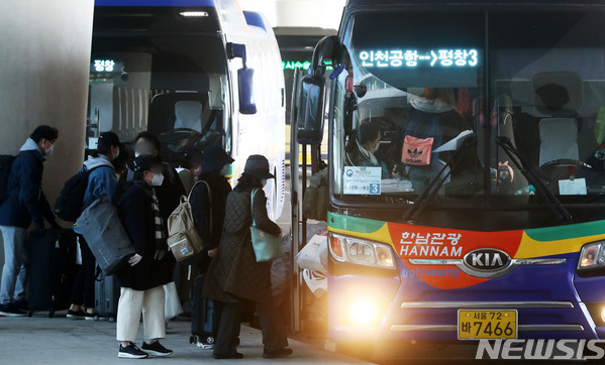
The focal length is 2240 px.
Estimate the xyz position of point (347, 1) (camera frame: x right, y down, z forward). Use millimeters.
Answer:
(342, -1363, 16859)

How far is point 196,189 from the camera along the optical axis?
17876 mm

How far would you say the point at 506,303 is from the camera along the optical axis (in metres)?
15.8

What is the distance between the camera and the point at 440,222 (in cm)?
1596

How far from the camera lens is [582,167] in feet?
53.1

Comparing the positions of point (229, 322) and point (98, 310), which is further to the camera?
point (98, 310)

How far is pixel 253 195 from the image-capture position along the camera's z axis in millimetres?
17328

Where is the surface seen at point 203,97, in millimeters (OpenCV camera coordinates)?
(-1243, -1072, 28157)

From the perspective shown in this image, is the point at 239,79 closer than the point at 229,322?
No

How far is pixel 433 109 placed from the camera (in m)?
16.3

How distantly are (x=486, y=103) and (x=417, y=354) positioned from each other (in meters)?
4.12

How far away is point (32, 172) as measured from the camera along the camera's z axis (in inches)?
832

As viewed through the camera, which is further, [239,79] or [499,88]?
[239,79]

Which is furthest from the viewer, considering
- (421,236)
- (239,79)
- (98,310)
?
(239,79)

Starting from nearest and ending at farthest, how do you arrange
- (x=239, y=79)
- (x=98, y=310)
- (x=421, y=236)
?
(x=421, y=236) → (x=98, y=310) → (x=239, y=79)

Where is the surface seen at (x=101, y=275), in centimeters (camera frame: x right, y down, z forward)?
(-191, 89, 2133)

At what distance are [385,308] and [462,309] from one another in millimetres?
559

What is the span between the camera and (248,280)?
56.5 ft

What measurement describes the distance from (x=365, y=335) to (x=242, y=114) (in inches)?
505

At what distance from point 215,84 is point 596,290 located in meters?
13.0

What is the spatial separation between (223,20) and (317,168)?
5452mm

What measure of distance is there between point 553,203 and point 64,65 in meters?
9.01

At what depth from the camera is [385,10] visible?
16594mm
